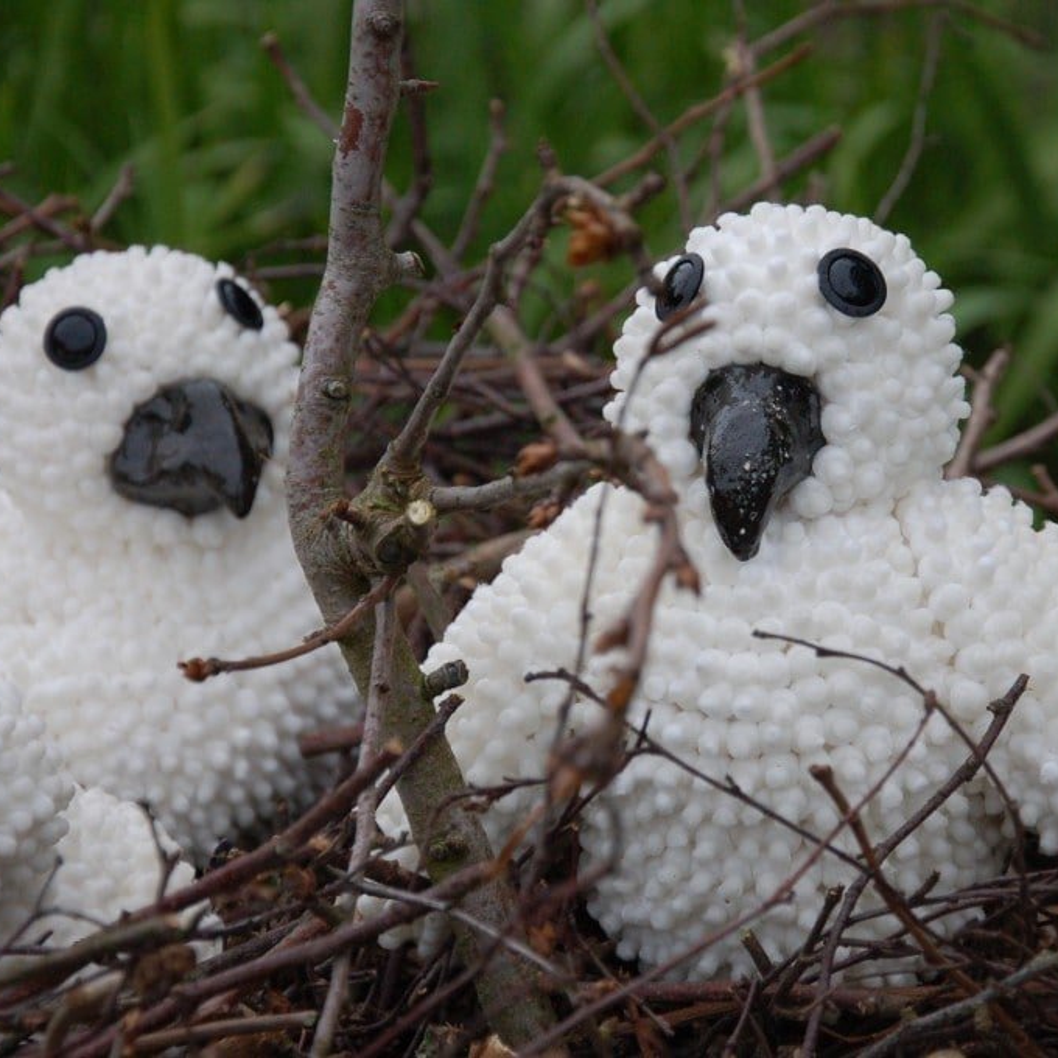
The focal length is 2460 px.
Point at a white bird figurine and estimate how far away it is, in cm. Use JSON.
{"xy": [861, 581], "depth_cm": 62.3}
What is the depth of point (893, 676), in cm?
61.8
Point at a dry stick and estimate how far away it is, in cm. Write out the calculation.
Position in the image: (487, 308)
Edges: (388, 461), (573, 178)
Span in pixels = √((573 - 388)² + (461 - 178)²) = 338 px
Actual span ≈ 7.7 cm
Distance = focal length · actual span / span in pixels = 2460 · 7.7 / 338 = 56.0 cm
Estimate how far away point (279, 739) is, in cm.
72.9
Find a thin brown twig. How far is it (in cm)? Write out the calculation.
Position in the image: (699, 115)
Edges: (593, 182), (809, 45)
Span in pixels = √((809 - 593)² + (182 - 45)²) = 256 px
Actual span ≈ 9.0 cm
Distance = focal length · actual span / span in pixels = 2460 · 9.0 / 256 = 86.5 cm
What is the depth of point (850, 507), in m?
0.640
